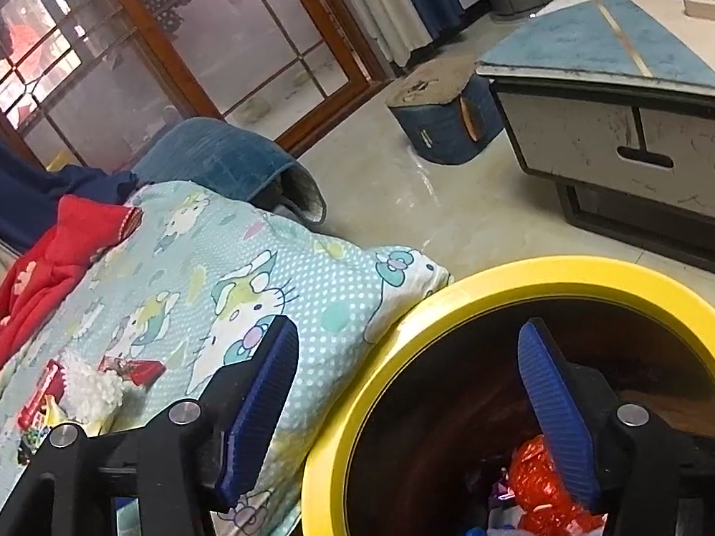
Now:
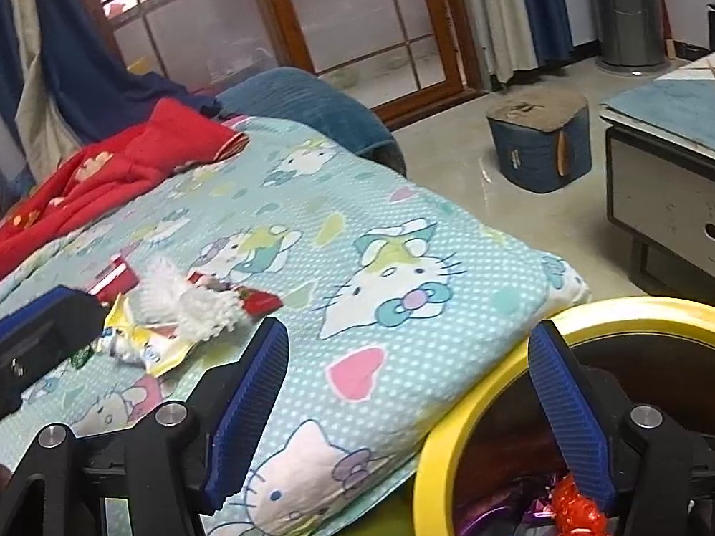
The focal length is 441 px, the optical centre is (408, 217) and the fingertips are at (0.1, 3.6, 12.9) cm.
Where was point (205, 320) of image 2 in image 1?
[94, 403]
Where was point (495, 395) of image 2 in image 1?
[367, 411]
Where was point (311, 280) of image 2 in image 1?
[185, 339]
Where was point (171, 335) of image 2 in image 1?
[82, 420]
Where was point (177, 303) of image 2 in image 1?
[81, 393]
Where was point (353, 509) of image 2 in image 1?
out of view
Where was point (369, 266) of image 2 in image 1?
[221, 313]
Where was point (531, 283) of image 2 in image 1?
[361, 290]
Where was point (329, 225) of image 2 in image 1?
[194, 280]
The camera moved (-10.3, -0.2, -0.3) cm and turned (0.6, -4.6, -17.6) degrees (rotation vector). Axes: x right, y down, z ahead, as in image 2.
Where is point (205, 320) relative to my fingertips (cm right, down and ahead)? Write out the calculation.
In image 1: (94, 403)
Lens distortion: too large to triangulate
Depth ≈ 25.6 cm
Right of the camera ≈ -13.0 cm
Down from the camera ≈ 6.6 cm
From the fingertips = (right, down, depth) - fingertips = (-13.0, 6.6, 25.6) - (0.1, 3.6, 12.9) = (-13.1, 3.0, 12.7) cm
Is that point where the fingertips would close? no
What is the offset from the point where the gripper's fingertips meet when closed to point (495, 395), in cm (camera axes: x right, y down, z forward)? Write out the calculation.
In image 1: (367, 411)
Lens distortion: too large to triangulate
Depth ≈ 28.6 cm
Right of the camera ≈ 6.1 cm
Down from the camera ≈ 12.4 cm
From the fingertips = (right, down, depth) - fingertips = (6.1, 12.4, 28.6) - (0.1, 3.6, 12.9) = (6.0, 8.8, 15.7) cm
Is that point where the fingertips would close? no
